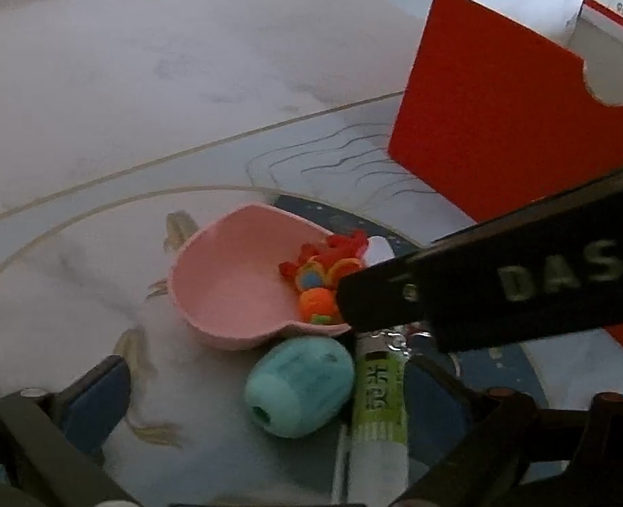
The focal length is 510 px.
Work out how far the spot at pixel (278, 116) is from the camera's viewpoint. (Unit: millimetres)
313 millimetres.
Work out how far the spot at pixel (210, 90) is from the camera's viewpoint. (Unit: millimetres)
321 millimetres.
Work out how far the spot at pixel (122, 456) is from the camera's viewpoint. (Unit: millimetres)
149 millimetres.
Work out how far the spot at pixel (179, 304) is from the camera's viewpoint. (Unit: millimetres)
169 millimetres.
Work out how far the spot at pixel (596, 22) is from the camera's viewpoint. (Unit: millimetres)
394 millimetres.
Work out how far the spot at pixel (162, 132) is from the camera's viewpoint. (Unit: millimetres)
277 millimetres.
